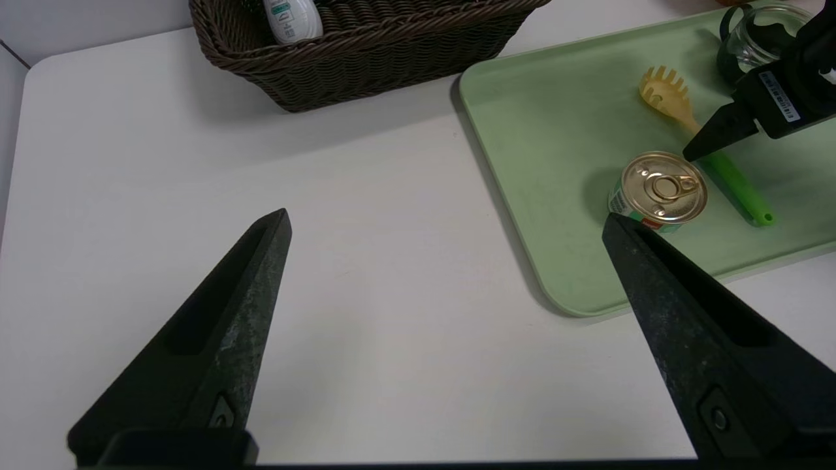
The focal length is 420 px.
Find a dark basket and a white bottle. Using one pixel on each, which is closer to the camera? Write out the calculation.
Dark basket: at (396, 43), depth ≈ 33.8 cm
White bottle: at (294, 18), depth ≈ 38.7 cm
Compare the depths: 33.8 < 38.7
Closer to the camera: dark basket
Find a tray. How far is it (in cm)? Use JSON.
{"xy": [564, 121], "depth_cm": 40.3}
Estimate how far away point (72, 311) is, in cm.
33.7
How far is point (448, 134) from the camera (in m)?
0.403
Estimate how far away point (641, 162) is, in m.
0.339
